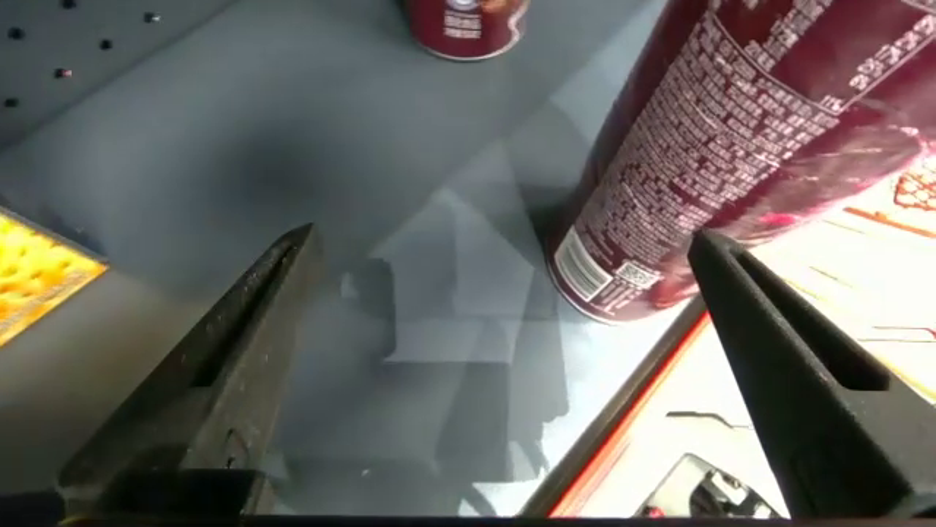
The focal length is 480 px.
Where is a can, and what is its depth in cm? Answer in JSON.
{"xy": [465, 30], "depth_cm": 23.4}
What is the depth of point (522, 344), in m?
0.214
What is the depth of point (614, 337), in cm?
21.9
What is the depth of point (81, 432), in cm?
18.6
